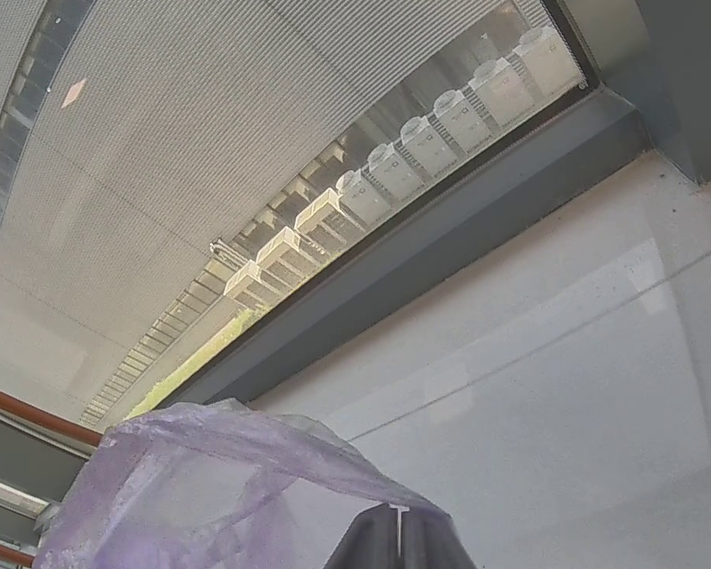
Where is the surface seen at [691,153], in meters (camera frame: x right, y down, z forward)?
(0.260, -0.107, 0.246)

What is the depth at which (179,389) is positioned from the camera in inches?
30.34

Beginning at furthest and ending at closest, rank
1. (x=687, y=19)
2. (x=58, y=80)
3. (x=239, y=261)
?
(x=239, y=261), (x=58, y=80), (x=687, y=19)

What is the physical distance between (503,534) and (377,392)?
0.683ft

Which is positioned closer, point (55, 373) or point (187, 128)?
point (187, 128)

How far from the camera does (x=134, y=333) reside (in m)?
0.69

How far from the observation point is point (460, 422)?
1.079ft

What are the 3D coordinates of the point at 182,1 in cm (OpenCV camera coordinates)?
(-17.9, -28.3, 34.9)

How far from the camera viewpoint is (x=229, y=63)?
1.297 ft

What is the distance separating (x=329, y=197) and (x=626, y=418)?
15.52 inches

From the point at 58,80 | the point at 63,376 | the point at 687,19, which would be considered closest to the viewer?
the point at 687,19

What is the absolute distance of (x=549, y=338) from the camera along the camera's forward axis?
30.9cm

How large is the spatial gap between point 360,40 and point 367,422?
39.1cm

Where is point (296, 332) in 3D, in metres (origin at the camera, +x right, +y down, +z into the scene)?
(-0.078, 0.063, 0.528)

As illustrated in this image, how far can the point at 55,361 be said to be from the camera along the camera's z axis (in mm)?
768

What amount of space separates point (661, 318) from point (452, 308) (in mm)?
208

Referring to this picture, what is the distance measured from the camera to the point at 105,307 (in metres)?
0.65

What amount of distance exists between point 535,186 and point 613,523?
297mm

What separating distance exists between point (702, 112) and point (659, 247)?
0.367 ft

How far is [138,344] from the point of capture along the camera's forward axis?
0.71 metres

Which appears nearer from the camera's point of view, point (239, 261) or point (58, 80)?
point (58, 80)

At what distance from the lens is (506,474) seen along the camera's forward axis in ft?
0.89

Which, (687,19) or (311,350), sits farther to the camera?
(311,350)
